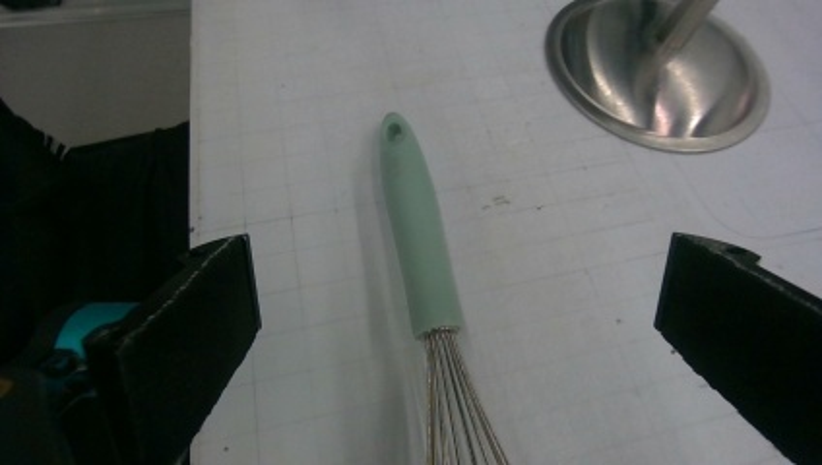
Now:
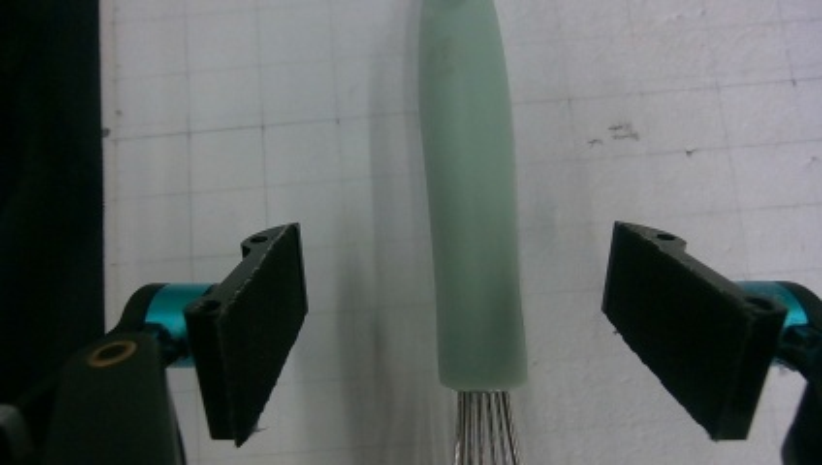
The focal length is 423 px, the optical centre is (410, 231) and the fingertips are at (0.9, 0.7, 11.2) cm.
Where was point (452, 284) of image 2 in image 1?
[413, 276]
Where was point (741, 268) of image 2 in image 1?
[582, 265]
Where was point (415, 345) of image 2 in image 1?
[396, 334]
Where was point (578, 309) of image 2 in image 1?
[492, 300]
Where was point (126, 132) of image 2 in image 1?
[205, 228]
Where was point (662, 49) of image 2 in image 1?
[513, 158]
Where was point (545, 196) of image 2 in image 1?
[462, 238]
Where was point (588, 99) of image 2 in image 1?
[478, 186]
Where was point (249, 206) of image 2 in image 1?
[285, 263]
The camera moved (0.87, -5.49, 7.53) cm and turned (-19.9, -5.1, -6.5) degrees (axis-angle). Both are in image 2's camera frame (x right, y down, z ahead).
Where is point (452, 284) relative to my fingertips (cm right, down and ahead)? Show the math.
Same point in image 1: (413, 276)
Lens distortion: small
Corrected for the turn = (413, 276) rotated by (19.9, 5.1, 6.5) degrees = (455, 129)
Parallax in y = 129 - 284 = -155 px
Pixels from centre = 129 - 231 = -102 px
Depth = (focal length * move down - pixels from centre * move ahead) / parallax = (423 * (-5.49) - (-102) * 7.53) / (-155) = (-2322.27 - (-768.06)) / (-155) = -1554.21 / (-155) = 10.0 cm
Right of the camera = (x - centre x) * depth / focal length = (452 - 410) * 10.0 / 423 = 1.0 cm
Down from the camera = (y - centre y) * depth / focal length = (284 - 231) * 10.0 / 423 = 1.3 cm
Offset = (right, down, depth) - fingertips = (1.0, 1.3, 10.0) - (0.9, 0.7, 11.2) = (0.1, 0.6, -1.2) cm
If I closed now, would that point be between the fingertips? yes
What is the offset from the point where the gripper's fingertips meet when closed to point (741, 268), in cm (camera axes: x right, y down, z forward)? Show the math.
Same point in image 1: (582, 265)
Lens distortion: small
Corrected for the turn = (582, 265) rotated by (19.9, 5.1, 6.5) degrees = (636, 137)
Parallax in y = 137 - 268 = -131 px
Pixels from centre = 137 - 231 = -94 px
Depth = (focal length * move down - pixels from centre * move ahead) / parallax = (423 * (-5.49) - (-94) * 7.53) / (-131) = (-2322.27 - (-707.82)) / (-131) = -1614.45 / (-131) = 12.3 cm
Right of the camera = (x - centre x) * depth / focal length = (741 - 410) * 12.3 / 423 = 9.6 cm
Down from the camera = (y - centre y) * depth / focal length = (268 - 231) * 12.3 / 423 = 1.1 cm
Offset = (right, down, depth) - fingertips = (9.6, 1.1, 12.3) - (0.9, 0.7, 11.2) = (8.7, 0.4, 1.1) cm
If I closed now, would that point be between the fingertips? no
